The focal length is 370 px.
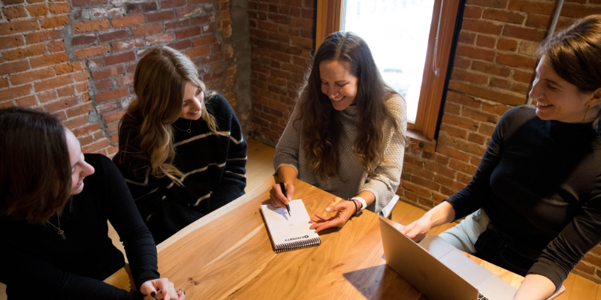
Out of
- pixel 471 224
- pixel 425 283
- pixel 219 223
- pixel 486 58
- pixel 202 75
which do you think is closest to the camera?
pixel 425 283

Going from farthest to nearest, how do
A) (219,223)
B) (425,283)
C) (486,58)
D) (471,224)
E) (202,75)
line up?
(202,75), (486,58), (471,224), (219,223), (425,283)

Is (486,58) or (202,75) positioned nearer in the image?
(486,58)

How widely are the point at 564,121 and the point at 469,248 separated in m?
0.64

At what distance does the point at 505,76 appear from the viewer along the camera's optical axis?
2080 mm

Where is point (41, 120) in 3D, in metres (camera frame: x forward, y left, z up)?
(0.99, 0.69, 0.08)

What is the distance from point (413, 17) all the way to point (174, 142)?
1746mm

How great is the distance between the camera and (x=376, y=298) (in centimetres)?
108

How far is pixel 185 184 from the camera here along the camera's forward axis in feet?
5.74

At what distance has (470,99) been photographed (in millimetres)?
2244

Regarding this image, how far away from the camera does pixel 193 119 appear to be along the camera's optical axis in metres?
1.67

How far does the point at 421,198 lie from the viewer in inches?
107

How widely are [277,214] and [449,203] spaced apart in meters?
0.73

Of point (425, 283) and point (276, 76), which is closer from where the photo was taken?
point (425, 283)

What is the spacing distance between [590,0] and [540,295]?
4.74ft

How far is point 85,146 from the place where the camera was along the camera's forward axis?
2467 mm

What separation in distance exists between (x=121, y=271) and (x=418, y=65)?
2170 millimetres

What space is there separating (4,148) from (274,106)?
2553 millimetres

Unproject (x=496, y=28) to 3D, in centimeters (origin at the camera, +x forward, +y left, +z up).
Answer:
(203, -107, 66)

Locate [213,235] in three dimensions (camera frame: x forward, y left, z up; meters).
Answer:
(1.31, 0.31, -0.30)

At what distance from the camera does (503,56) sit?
6.73 ft

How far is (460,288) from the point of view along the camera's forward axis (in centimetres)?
92

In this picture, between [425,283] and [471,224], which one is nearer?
[425,283]
